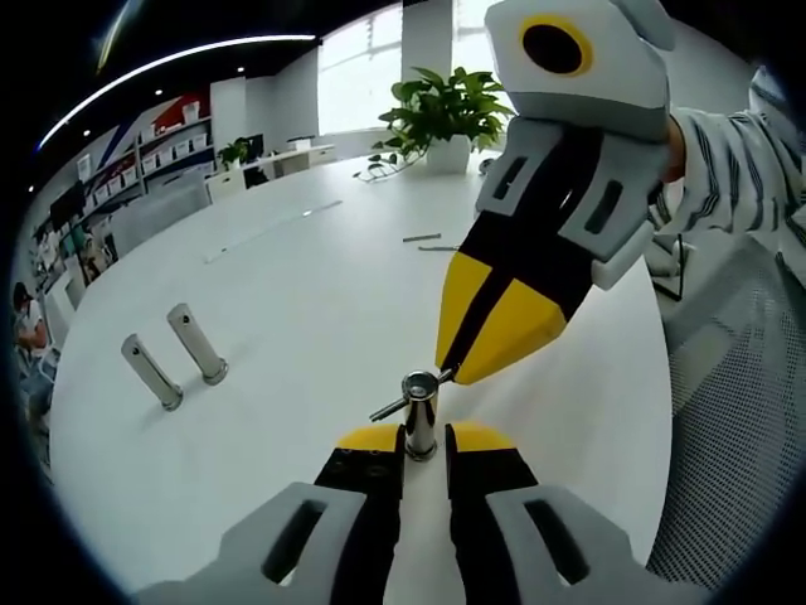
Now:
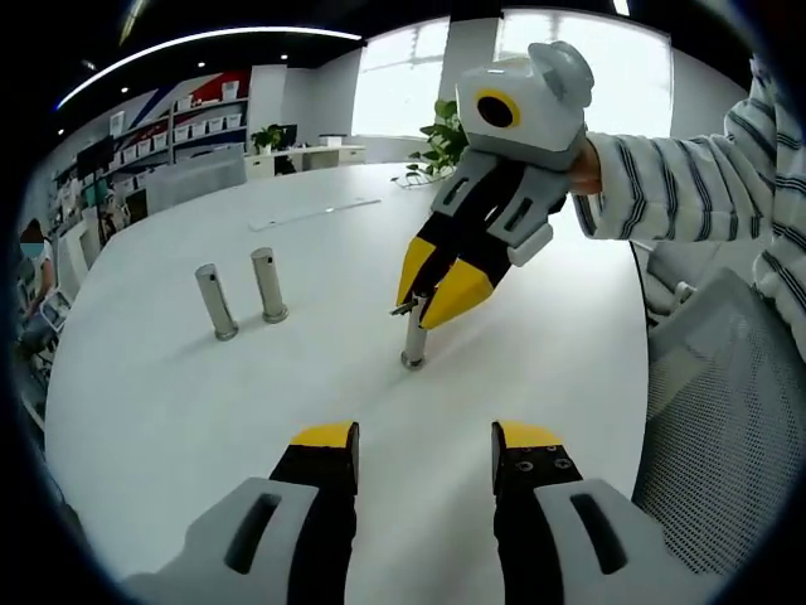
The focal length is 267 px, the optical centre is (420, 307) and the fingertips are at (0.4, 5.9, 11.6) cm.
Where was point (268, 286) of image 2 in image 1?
[196, 346]
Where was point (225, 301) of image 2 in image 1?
[159, 370]
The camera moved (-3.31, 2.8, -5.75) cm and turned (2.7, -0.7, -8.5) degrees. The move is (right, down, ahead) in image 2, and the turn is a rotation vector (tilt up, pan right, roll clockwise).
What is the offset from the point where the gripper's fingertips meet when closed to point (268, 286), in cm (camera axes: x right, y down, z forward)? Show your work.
Match in image 1: (196, 346)
Lens distortion: too large to triangulate
Depth ≈ 19.6 cm
Right of the camera ≈ -12.6 cm
Down from the camera ≈ -1.7 cm
From the fingertips = (right, down, depth) - fingertips = (-12.6, -1.7, 19.6) - (0.4, 5.9, 11.6) = (-13.0, -7.6, 8.0) cm
If I closed now, would that point be between the fingertips? no
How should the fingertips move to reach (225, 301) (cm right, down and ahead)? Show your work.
Match in image 1: (159, 370)
Lens distortion: too large to triangulate
Depth ≈ 18.1 cm
Right of the camera ≈ -16.5 cm
Down from the camera ≈ -0.5 cm
From the fingertips = (right, down, depth) - fingertips = (-16.5, -0.5, 18.1) - (0.4, 5.9, 11.6) = (-16.9, -6.4, 6.5) cm
If I closed now, would that point be between the fingertips? no
